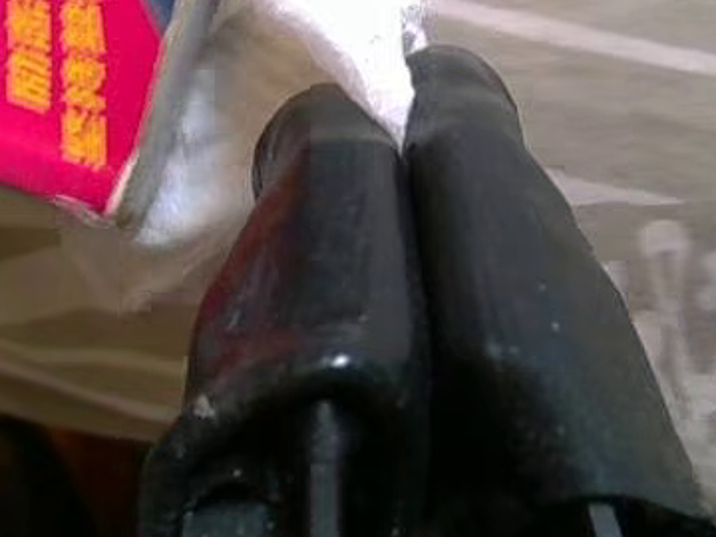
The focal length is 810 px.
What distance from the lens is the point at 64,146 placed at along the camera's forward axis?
0.112 m

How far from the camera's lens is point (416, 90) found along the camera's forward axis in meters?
0.093

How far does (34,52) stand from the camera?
11.1 centimetres

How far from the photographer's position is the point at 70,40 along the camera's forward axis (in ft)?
0.360

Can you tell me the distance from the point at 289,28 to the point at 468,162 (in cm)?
3.9

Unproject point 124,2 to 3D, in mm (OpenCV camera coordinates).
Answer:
(-32, -37, 107)

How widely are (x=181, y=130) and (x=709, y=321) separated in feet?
0.292

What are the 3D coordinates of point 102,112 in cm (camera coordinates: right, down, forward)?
(-3.6, -2.2, 11.0)

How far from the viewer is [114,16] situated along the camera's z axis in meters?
0.108

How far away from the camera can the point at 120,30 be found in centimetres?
10.8

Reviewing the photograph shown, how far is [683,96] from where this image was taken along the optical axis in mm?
116

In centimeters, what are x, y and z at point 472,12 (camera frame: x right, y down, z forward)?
(1.6, -3.7, 11.1)

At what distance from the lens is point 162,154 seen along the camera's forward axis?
4.59 inches

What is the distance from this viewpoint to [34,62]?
0.365 ft

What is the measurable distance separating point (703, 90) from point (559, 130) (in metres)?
0.022

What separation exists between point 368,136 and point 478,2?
43 millimetres
